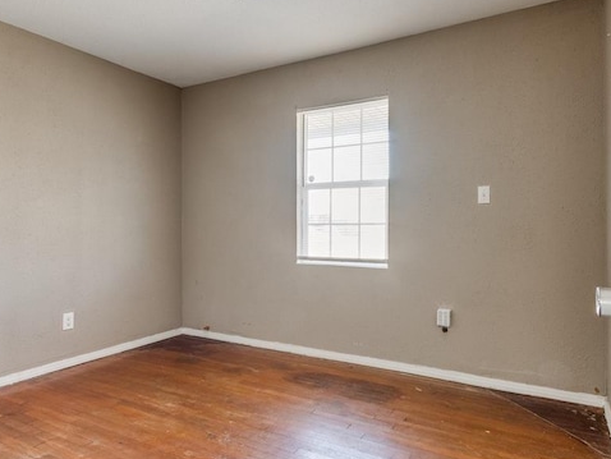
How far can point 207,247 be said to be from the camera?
4.13 meters

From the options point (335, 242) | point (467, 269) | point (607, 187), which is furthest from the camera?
point (335, 242)

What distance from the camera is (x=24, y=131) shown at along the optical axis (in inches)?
113

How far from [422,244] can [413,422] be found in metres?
1.24

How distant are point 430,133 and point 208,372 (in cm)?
235

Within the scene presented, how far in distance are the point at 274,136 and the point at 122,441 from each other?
8.55 ft

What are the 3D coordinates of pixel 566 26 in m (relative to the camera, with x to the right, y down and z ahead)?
(1.58, -1.24, 2.76)

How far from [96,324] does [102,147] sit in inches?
57.4

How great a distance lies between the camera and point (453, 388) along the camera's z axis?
2.94 meters

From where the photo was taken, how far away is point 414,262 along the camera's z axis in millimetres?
3220

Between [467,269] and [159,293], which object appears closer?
[467,269]

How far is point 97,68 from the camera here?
3395mm

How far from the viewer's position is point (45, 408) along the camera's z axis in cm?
243

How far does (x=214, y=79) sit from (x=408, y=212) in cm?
224

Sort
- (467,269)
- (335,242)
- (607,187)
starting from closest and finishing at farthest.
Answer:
1. (607,187)
2. (467,269)
3. (335,242)

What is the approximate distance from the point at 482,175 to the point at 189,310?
2.89 metres

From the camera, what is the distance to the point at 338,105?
11.5ft

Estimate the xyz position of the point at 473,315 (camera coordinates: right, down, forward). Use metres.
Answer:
(1.12, 0.57, 3.04)

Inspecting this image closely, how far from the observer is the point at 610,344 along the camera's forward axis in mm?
2503

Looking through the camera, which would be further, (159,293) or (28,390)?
(159,293)

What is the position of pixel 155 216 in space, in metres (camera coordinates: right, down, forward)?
(-1.42, -0.12, 3.97)

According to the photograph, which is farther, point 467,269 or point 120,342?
point 120,342

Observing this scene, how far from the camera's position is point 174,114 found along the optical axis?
4.19m
